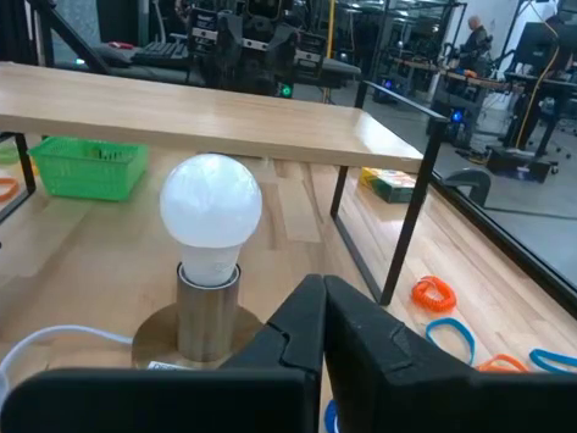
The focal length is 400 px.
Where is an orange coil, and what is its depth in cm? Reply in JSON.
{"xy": [438, 305], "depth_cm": 38.2}
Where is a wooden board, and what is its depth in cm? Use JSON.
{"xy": [5, 96], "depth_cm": 30.1}
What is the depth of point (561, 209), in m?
2.972
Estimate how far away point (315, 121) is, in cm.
38.6
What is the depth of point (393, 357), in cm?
6.2
